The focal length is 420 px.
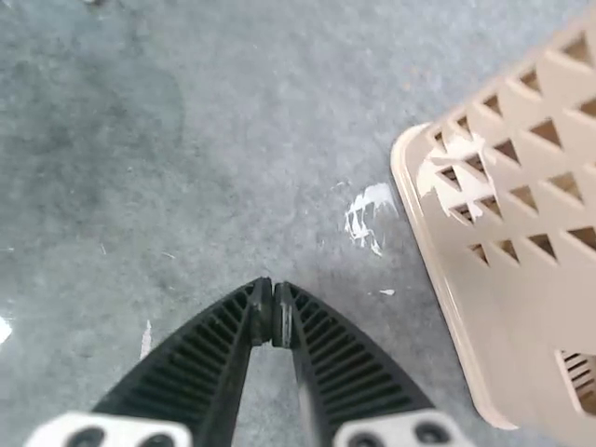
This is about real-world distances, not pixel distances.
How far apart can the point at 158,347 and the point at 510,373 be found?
0.134m

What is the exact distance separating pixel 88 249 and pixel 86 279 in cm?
1.1

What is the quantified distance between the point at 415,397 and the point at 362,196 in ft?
0.384

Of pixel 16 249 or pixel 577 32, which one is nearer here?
pixel 577 32

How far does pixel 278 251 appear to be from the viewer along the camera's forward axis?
6.95 inches

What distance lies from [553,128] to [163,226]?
0.136m

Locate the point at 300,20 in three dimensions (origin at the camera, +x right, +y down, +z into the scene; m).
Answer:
(-0.003, -0.095, 0.198)

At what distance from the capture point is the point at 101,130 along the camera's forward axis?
16.6 centimetres

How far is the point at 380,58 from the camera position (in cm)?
20.6

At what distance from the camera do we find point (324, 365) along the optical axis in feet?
0.308

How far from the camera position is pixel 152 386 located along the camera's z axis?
8.3 centimetres

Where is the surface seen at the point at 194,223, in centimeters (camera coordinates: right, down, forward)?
(-4.6, 0.0, 16.9)

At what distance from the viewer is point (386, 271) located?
188mm

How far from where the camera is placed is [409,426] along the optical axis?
75 millimetres

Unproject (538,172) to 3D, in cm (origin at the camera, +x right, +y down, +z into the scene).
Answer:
(6.7, -1.5, 12.2)

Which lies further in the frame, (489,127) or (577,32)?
(489,127)

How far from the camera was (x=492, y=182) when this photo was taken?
141mm

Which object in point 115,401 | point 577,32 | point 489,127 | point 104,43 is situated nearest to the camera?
point 115,401

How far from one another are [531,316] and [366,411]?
0.292ft

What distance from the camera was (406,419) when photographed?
0.248ft

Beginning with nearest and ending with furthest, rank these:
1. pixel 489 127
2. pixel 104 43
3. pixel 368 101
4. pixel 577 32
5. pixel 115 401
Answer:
pixel 115 401, pixel 577 32, pixel 489 127, pixel 104 43, pixel 368 101

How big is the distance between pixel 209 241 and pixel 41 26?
0.108 metres

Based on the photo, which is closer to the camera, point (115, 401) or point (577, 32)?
point (115, 401)
